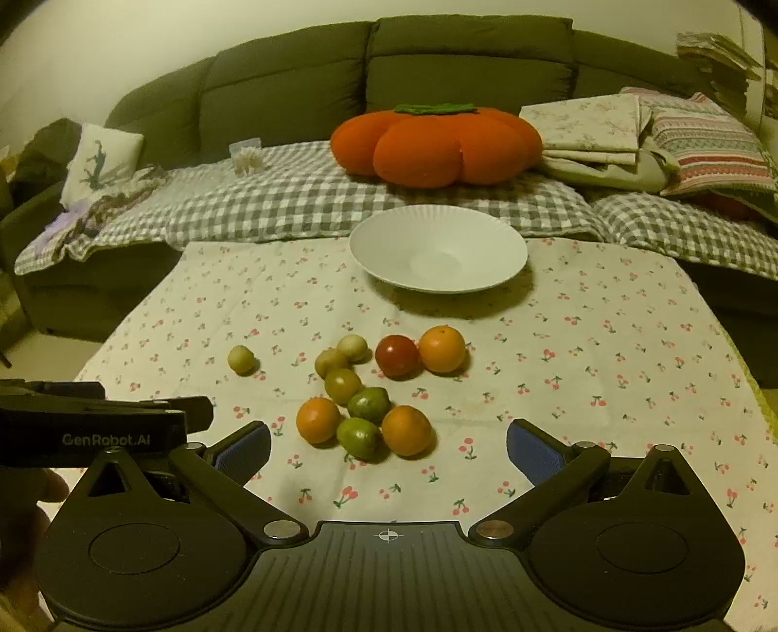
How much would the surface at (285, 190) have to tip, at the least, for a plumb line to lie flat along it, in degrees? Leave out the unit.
72

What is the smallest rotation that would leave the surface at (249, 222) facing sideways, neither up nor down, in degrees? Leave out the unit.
44

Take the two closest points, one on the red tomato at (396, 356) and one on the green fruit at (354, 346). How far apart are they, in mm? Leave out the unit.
16

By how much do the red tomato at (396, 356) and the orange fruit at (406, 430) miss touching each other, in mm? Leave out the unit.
54

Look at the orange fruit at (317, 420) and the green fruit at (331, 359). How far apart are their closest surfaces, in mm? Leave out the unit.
39

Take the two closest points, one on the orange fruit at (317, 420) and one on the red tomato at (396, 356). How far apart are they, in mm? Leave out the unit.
57

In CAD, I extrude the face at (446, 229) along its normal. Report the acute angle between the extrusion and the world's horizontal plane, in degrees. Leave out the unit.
59

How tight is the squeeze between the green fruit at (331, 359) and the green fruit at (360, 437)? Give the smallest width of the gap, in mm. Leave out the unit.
59

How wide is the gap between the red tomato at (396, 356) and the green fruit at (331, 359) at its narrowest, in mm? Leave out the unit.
23

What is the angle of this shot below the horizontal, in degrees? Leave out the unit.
37

